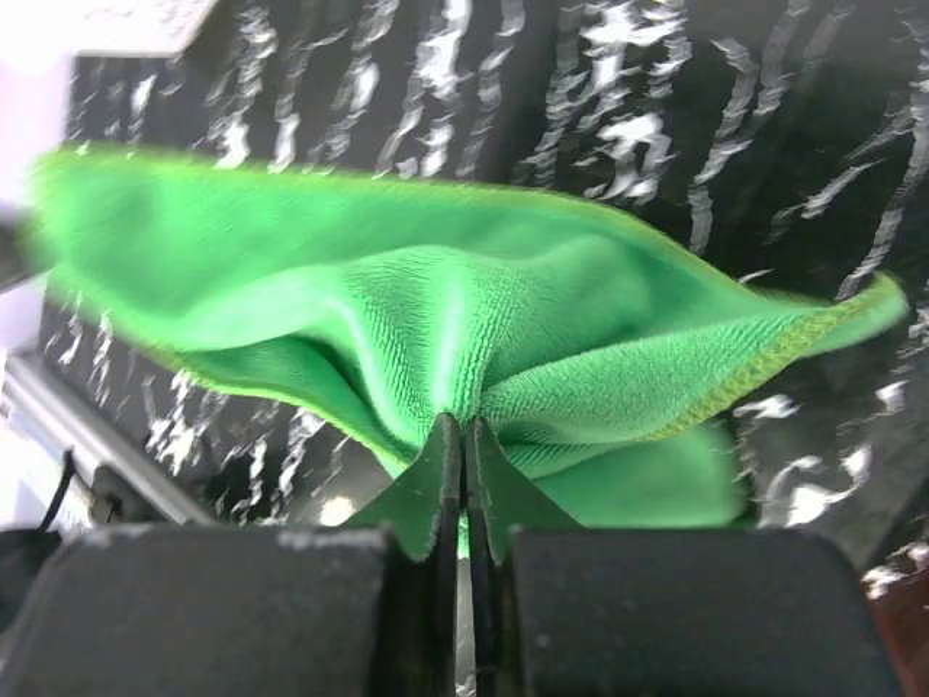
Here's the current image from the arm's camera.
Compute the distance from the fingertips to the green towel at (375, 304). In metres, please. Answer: 0.042 m.
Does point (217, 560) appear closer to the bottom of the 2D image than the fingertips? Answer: Yes.
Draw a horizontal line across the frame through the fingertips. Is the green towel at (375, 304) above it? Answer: Yes.
